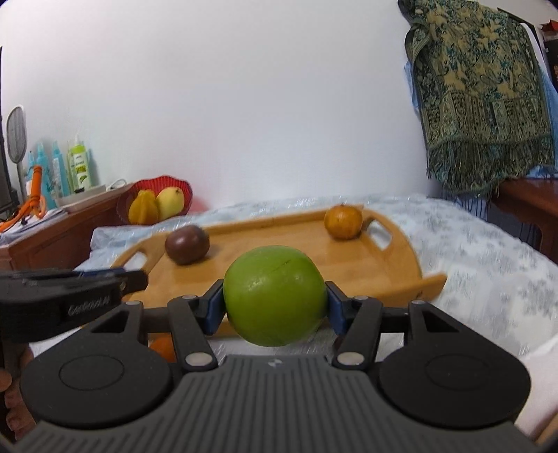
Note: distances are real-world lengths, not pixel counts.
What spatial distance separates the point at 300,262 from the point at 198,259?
0.857 ft

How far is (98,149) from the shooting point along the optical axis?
0.762m

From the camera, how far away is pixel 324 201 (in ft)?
2.005

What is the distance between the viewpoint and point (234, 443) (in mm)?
32

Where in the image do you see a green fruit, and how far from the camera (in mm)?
(275, 296), 106 mm

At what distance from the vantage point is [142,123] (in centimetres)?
72.8

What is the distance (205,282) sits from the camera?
293mm

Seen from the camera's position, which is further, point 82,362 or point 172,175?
point 172,175

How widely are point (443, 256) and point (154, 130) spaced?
827 millimetres

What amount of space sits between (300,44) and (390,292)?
718mm

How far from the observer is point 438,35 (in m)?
0.496

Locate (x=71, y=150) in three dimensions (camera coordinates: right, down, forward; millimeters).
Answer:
(-660, -233, 619)

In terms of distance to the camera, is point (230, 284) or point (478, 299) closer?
point (230, 284)

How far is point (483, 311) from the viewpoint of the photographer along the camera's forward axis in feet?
0.577

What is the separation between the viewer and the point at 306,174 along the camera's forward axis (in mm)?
745

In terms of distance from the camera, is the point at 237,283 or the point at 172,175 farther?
the point at 172,175

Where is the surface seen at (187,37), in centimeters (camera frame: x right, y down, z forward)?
(-28.1, -58.6, 63.2)

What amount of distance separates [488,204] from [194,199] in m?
0.885
